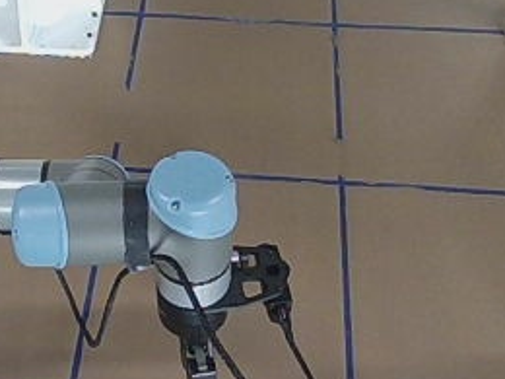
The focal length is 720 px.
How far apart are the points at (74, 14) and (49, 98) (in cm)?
21.8
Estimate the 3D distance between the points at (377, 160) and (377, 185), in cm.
5.4
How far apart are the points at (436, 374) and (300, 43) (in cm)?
70.5
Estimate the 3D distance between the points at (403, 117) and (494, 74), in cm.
22.4
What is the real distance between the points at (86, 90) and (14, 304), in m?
0.45
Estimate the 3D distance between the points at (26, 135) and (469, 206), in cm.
78.5
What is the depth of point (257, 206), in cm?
120.7
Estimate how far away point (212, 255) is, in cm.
63.7
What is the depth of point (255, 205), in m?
1.21
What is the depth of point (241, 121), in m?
1.32
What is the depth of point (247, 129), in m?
1.31
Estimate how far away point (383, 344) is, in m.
1.07
